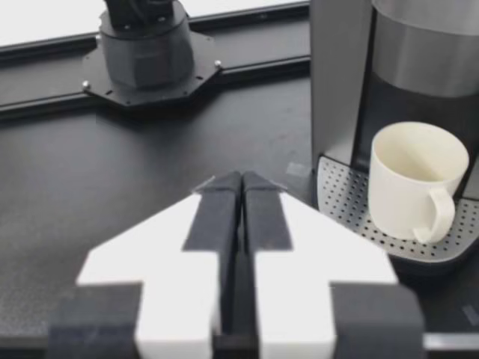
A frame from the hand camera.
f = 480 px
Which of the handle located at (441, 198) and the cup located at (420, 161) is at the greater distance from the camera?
The cup

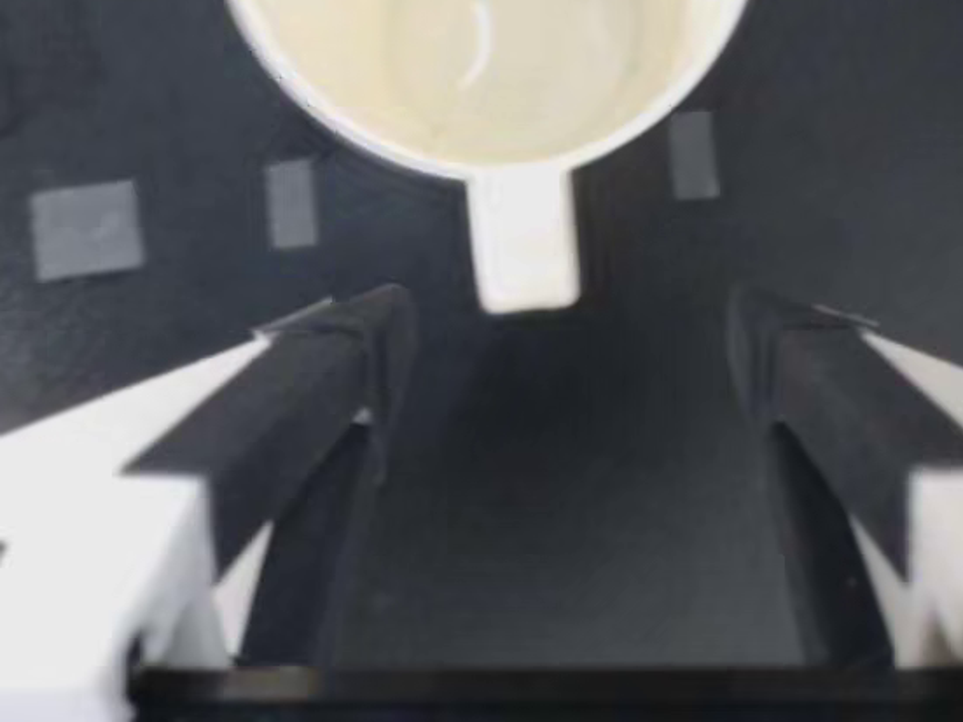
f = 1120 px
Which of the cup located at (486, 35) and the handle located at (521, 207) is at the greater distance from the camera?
The cup

